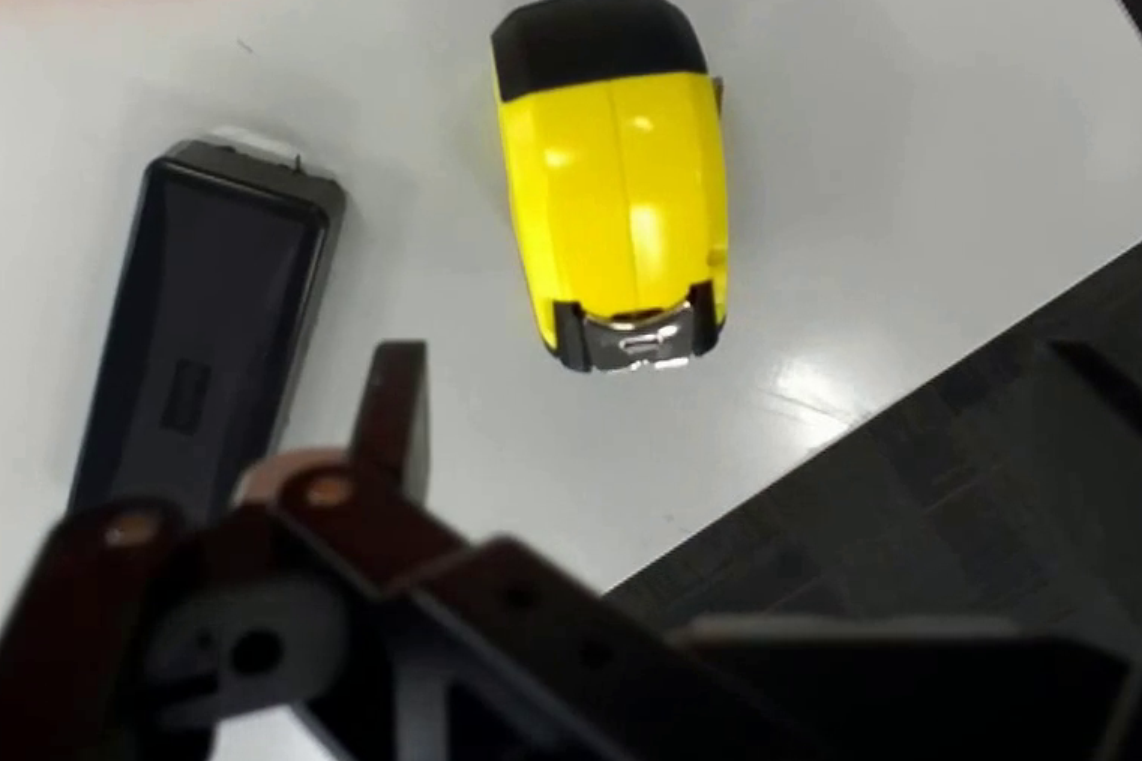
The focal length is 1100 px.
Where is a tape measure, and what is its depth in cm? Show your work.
Location: (616, 182)
Endpoints: (507, 188), (726, 171)
Apparent size = √((726 − 507)² + (188 − 171)²) = 220 px
Physical size ≈ 4.6 cm
Depth = focal length × physical size / apparent size = 1100 × 4.6 / 220 = 23.0 cm
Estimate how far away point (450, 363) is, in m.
0.32
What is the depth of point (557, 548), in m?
0.34
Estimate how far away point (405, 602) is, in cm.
9.3
